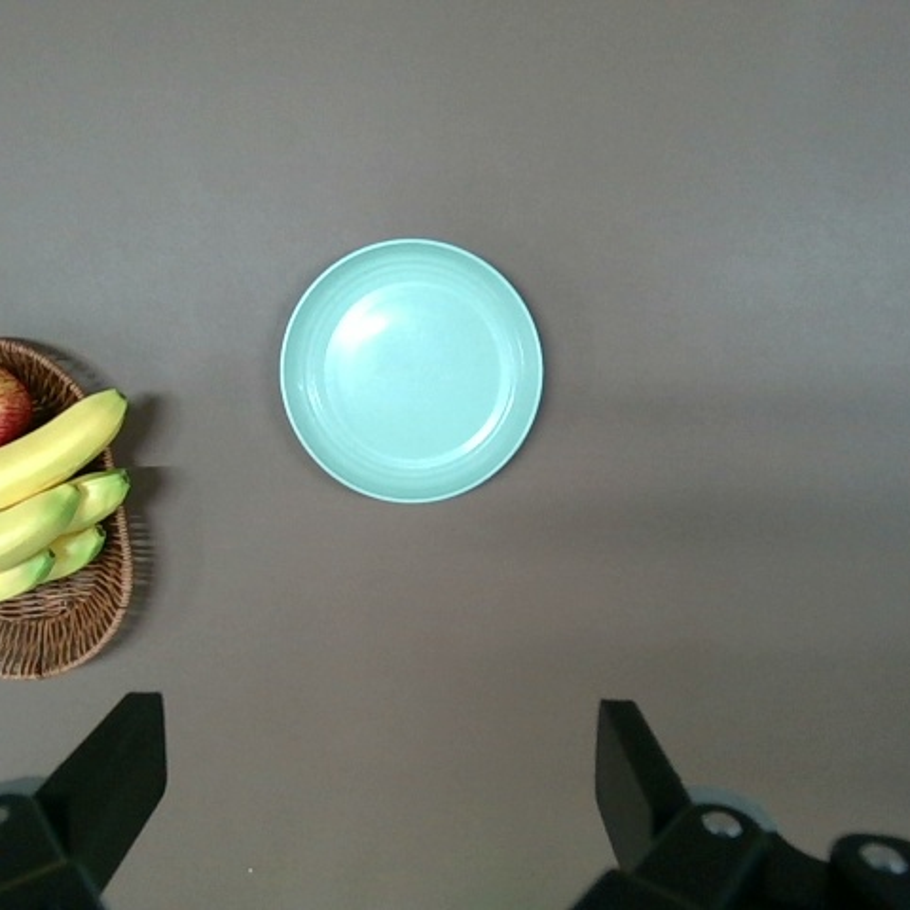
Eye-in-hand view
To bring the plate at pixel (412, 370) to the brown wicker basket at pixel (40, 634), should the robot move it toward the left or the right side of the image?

left

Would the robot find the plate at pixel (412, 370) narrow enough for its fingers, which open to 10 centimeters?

no

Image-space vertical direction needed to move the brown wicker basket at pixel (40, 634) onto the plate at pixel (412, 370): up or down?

up

